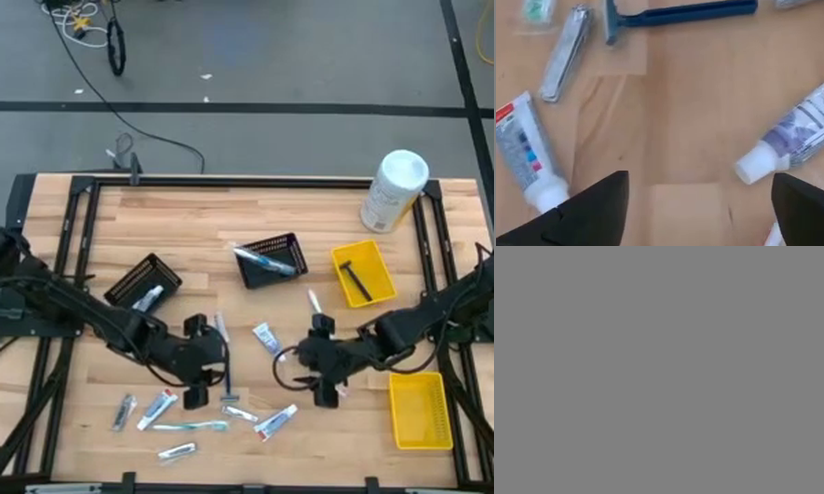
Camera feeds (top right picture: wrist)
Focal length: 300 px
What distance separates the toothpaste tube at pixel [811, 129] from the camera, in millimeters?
170 mm
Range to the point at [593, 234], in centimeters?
7.5 cm
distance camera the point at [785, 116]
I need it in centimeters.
17.8 cm
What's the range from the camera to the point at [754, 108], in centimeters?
19.7 cm
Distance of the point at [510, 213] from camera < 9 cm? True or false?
False
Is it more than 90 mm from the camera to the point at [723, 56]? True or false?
True
